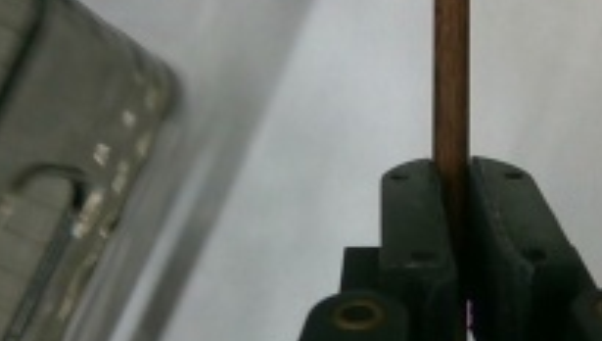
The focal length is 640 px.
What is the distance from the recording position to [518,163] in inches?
6.83

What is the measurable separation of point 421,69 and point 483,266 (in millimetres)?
107

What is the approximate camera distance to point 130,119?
0.165 m

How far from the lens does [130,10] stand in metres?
0.195

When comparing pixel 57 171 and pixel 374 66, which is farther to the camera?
pixel 374 66

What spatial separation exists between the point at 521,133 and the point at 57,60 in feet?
0.386

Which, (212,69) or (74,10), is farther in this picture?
(212,69)

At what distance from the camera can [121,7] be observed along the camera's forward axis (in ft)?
0.640

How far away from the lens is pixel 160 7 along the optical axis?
19.3cm

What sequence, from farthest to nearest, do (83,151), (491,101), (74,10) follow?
(491,101), (83,151), (74,10)

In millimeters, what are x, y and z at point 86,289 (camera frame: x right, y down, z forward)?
(-58, 33, 187)

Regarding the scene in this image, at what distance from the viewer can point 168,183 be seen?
18.9 centimetres

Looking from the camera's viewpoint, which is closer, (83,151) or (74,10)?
(74,10)

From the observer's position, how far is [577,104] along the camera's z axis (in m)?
0.172

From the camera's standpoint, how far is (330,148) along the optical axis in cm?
18.3

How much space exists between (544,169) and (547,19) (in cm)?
4.3

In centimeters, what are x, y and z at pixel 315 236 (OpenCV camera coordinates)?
(0.5, 1.9, 18.2)

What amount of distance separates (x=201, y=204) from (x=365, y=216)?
47 millimetres

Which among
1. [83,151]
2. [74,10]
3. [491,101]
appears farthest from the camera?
[491,101]

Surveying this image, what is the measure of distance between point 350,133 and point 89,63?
0.074 meters

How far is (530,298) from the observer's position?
69 mm

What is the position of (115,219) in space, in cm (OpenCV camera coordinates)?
(-4.9, 1.3, 18.4)
